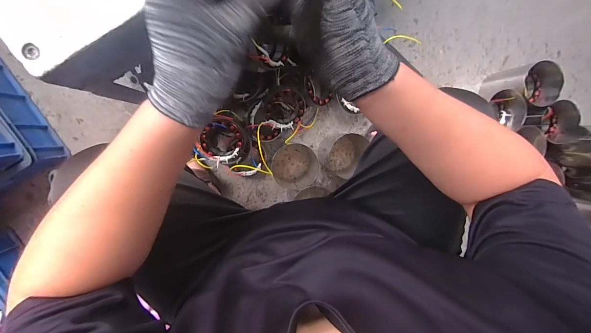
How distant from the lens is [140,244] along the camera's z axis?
29.7cm

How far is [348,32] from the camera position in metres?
0.23

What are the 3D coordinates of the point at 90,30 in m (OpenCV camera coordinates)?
(-0.275, -0.183, 0.369)

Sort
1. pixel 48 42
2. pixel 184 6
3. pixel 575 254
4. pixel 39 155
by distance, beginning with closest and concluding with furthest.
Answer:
pixel 184 6 → pixel 575 254 → pixel 48 42 → pixel 39 155

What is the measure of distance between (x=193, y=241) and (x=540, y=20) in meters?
1.21

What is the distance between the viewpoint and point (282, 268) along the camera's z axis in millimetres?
333

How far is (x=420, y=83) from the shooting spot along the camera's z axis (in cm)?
28.1

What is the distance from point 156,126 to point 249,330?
0.642 feet

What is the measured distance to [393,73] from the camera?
26.2 centimetres

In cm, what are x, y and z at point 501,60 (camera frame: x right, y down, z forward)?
(66.4, -33.9, 88.7)

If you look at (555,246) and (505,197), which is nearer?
(555,246)

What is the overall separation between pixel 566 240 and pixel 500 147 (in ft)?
0.34

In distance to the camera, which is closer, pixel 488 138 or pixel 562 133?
pixel 488 138

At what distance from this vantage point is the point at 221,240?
0.45 m

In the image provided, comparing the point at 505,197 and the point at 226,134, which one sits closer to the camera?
the point at 505,197

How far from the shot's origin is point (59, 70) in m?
0.41

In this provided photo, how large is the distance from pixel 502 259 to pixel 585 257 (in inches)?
2.31

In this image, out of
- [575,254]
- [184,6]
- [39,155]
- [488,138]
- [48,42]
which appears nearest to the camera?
[184,6]

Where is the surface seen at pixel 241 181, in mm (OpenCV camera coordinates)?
(-166, 48, 853)

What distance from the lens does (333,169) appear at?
87.2 cm

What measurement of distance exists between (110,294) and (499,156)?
43.0 cm

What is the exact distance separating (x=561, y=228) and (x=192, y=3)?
37.4 cm

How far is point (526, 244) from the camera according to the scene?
10.05 inches
